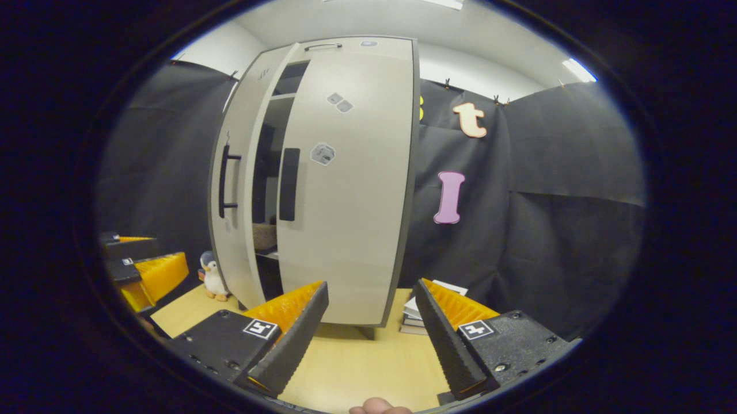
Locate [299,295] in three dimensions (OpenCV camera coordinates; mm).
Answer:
(-52, 69, 115)

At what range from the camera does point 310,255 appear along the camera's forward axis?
36.4 cm

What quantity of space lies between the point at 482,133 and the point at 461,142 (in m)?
0.15

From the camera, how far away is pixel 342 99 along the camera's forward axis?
30.3 centimetres

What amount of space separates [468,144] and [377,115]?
0.67 m

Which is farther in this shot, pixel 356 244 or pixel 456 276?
pixel 456 276

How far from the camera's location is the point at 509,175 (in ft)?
2.53

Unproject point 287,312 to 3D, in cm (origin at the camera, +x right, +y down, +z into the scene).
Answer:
(-5.2, 7.0, 9.0)

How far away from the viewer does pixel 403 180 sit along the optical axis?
346 millimetres

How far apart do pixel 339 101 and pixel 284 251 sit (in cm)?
36.9

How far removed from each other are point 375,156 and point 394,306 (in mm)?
637

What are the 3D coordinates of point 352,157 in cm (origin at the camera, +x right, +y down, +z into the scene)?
(-3.4, -11.5, 33.2)

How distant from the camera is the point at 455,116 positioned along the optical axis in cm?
74.3

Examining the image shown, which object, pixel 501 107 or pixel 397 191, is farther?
pixel 501 107

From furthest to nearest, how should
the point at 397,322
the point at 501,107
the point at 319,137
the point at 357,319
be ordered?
1. the point at 501,107
2. the point at 397,322
3. the point at 357,319
4. the point at 319,137

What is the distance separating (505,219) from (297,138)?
1033mm

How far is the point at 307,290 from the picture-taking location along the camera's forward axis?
0.13 metres

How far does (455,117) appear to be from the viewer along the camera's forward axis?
745mm

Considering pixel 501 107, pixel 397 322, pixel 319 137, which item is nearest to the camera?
pixel 319 137

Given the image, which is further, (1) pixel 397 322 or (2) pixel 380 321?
(1) pixel 397 322

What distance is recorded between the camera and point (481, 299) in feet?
3.02

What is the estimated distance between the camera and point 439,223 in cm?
85.8

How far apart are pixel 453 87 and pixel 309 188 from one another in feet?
3.22
